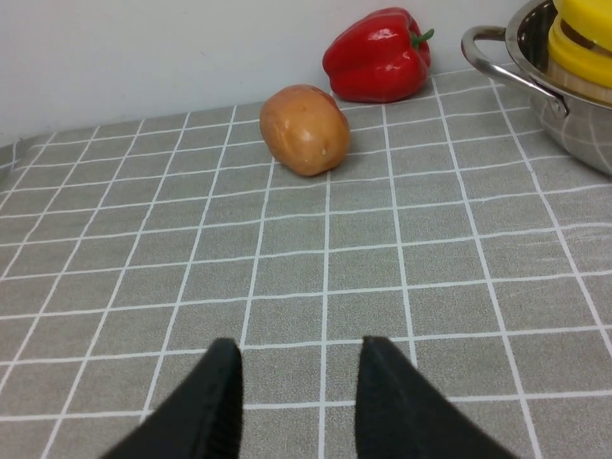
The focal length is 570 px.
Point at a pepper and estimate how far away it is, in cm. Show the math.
Position in the image: (376, 61)
Edges: (325, 52), (430, 56)
Span in the image = sqrt((430 - 325)^2 + (56 - 52)^2) = 105 px
Physical span: about 8.9 cm
Distance = focal length * physical span / span in the image = 570 * 8.9 / 105 = 48.3 cm
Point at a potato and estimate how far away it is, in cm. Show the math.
Position in the image: (302, 120)
Edges: (279, 91), (331, 169)
Span in the image = sqrt((331 - 279)^2 + (169 - 91)^2) = 94 px
Physical span: about 7.1 cm
Distance = focal length * physical span / span in the image = 570 * 7.1 / 94 = 43.1 cm
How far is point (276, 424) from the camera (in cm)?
28.4
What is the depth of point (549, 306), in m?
0.309
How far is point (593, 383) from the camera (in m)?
0.271
